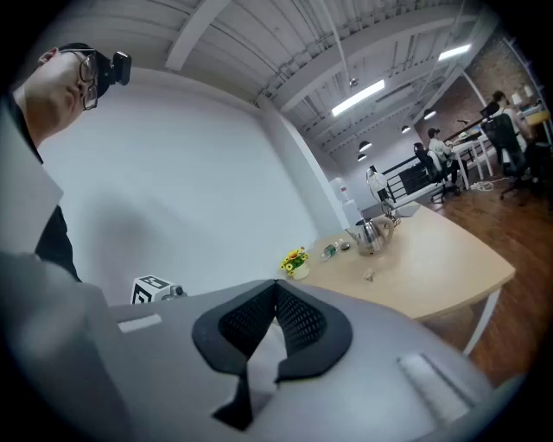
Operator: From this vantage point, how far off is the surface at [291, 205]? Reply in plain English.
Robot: It's about 1.29 m away.
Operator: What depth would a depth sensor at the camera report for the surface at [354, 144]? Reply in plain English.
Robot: That's 4.38 m.
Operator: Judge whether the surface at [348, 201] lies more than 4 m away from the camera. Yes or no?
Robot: No.
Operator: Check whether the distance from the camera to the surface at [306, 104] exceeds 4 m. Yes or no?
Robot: No.
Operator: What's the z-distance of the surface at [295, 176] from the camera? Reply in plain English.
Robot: It's about 1.64 m away.
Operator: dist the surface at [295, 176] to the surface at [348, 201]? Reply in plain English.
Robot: My estimate is 1.07 m.
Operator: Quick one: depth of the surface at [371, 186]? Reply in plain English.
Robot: Estimated at 0.74 m.
